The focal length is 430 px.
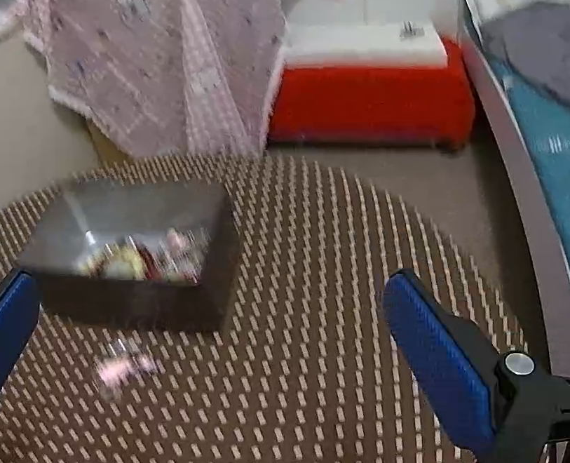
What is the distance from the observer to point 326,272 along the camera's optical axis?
32.5 cm

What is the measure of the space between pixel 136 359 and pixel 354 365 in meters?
0.14

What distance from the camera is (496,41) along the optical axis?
3.637 feet

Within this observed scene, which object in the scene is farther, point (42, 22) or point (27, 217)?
point (42, 22)

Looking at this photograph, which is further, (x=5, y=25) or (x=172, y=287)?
(x=5, y=25)

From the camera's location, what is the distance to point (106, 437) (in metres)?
0.24

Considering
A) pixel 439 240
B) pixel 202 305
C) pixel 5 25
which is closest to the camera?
pixel 202 305

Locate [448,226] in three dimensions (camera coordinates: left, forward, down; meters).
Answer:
(-0.503, 1.272, 0.000)

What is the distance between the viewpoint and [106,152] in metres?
1.24

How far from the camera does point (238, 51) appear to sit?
1132 millimetres

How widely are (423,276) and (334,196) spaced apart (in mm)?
112

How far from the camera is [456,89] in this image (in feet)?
4.22

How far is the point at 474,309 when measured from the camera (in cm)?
28.8

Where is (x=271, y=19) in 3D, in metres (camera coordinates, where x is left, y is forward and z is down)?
(0.027, 1.263, -0.668)

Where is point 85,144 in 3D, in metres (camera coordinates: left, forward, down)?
(0.610, 1.209, -0.257)

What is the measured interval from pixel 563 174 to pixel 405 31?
0.87 m

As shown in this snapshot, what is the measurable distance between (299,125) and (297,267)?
1.22 metres

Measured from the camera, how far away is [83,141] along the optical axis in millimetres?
1198

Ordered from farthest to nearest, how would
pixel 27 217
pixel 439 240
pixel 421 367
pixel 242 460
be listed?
pixel 27 217
pixel 439 240
pixel 242 460
pixel 421 367

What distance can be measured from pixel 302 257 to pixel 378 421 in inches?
5.65

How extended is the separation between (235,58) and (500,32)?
2.661ft

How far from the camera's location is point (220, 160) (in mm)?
435

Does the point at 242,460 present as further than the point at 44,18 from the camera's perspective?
No
